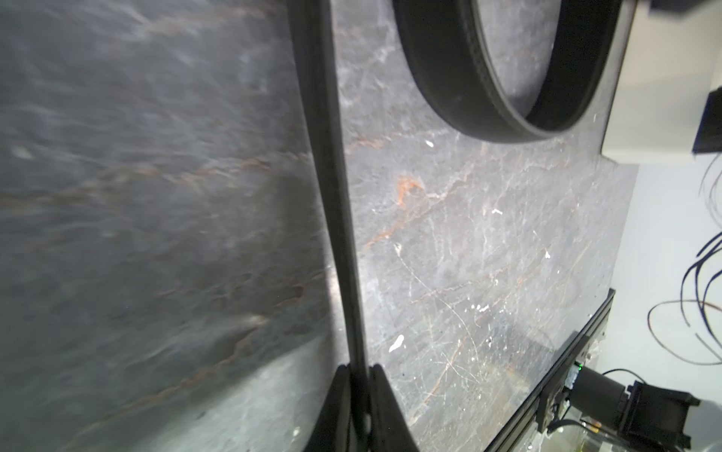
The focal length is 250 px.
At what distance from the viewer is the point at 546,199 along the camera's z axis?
0.239 m

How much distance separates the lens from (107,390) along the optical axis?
72 mm

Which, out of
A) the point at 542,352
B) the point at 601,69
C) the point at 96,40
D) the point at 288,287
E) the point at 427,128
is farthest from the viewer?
the point at 542,352

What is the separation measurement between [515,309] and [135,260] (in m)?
0.285

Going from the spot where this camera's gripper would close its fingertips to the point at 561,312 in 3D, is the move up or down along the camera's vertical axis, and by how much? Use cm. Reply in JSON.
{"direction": "down", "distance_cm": 5.7}

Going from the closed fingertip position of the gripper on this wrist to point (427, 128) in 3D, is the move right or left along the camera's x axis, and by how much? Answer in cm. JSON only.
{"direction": "right", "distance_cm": 3.5}

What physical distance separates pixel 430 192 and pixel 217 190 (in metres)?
0.103

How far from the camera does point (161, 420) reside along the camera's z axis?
0.267 ft

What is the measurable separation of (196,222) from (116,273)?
0.074 feet

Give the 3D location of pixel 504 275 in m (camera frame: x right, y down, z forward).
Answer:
(0.124, 0.037, 0.215)

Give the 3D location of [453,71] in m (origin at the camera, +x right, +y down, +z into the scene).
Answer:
(0.040, -0.062, 0.106)

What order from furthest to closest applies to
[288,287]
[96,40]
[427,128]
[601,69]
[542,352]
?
[542,352] > [601,69] > [427,128] > [288,287] > [96,40]

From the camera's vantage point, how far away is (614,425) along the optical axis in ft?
1.171

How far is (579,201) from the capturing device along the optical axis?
29.9 centimetres

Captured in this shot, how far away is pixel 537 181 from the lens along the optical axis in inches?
8.61

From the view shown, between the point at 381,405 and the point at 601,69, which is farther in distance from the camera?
the point at 601,69

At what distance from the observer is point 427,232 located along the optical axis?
144 mm

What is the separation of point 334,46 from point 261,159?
1.87 inches

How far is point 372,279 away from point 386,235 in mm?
21

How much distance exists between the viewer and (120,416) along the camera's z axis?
7.5 cm

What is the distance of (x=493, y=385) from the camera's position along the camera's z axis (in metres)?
0.248

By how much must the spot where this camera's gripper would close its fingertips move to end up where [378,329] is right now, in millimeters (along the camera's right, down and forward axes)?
(11, 0, 39)

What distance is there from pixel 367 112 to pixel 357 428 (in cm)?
11.0

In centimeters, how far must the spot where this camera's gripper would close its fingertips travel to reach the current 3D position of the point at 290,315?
3.4

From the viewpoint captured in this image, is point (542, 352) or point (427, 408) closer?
point (427, 408)

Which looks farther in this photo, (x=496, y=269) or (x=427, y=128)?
(x=496, y=269)

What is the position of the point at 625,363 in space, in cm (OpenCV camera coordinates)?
(61.5, 29.0, 58.0)
